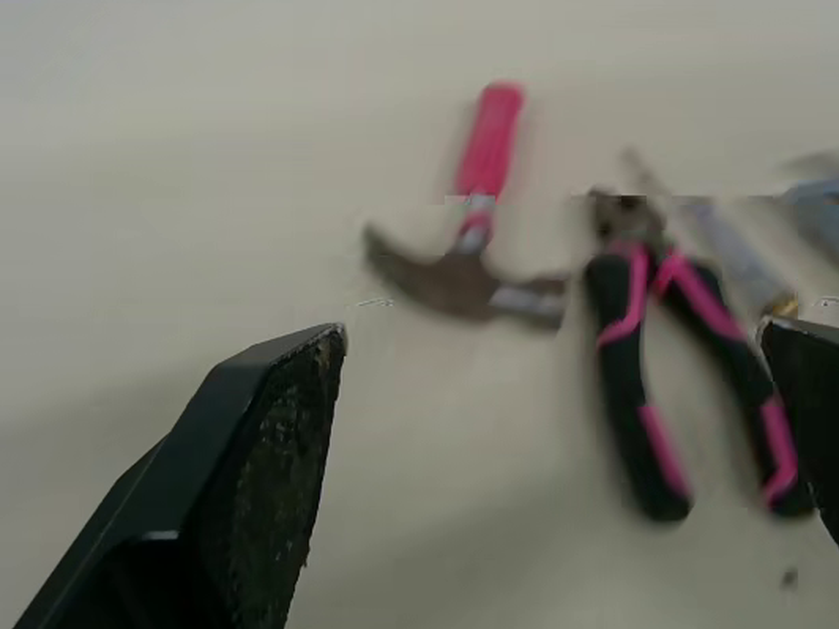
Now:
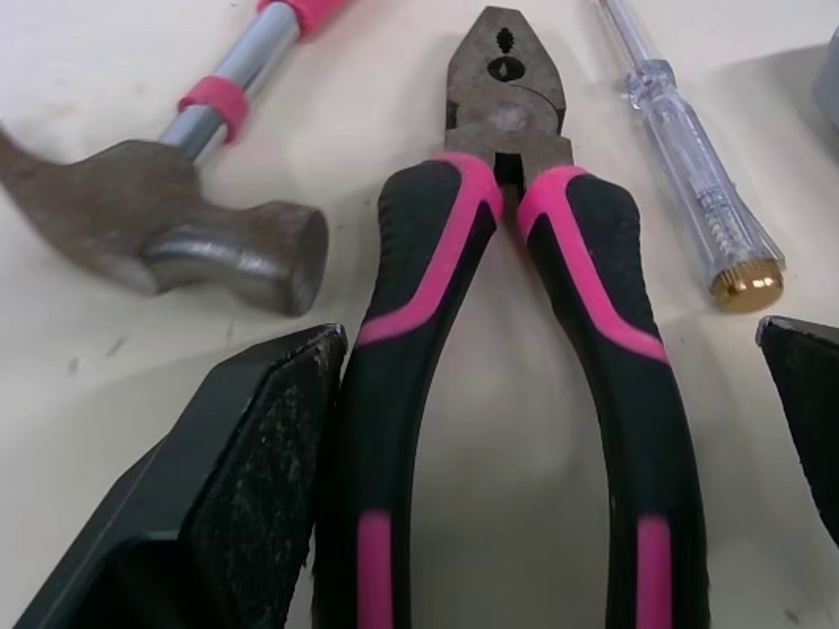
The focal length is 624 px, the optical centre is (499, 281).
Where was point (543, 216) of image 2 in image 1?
[673, 278]
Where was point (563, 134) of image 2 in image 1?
[657, 242]
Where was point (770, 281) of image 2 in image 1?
[792, 306]
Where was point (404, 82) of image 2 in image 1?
[559, 218]
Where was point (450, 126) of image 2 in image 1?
[604, 236]
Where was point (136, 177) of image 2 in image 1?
[464, 272]
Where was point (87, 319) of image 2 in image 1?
[447, 348]
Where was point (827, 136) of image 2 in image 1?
[803, 235]
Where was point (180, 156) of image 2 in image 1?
[479, 261]
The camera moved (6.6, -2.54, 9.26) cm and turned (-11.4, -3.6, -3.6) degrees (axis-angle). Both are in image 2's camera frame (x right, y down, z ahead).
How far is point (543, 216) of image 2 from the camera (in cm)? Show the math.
Match in image 1: (673, 278)
Lens distortion: small
With the camera's turn undone = (673, 278) rotated by (11.4, 3.6, 3.6) degrees = (724, 164)
Disparity in x = 724 - 543 = 181 px
Pixels from centre = 724 - 499 = 225 px
Depth = (focal length × move right - pixels from centre × move ahead) / disparity = (624 × 6.6 - 225 × 9.26) / 181 = (4118.4 - 2083.5) / 181 = 2034.9 / 181 = 11.2 cm
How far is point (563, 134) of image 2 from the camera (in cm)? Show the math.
Match in image 1: (657, 242)
Lens distortion: small
With the camera's turn undone = (657, 242) rotated by (11.4, 3.6, 3.6) degrees = (712, 124)
Disparity in x = 712 - 563 = 149 px
Pixels from centre = 712 - 499 = 213 px
Depth = (focal length × move right - pixels from centre × move ahead) / disparity = (624 × 6.6 - 213 × 9.26) / 149 = (4118.4 - 1972.38) / 149 = 2146.02 / 149 = 14.4 cm
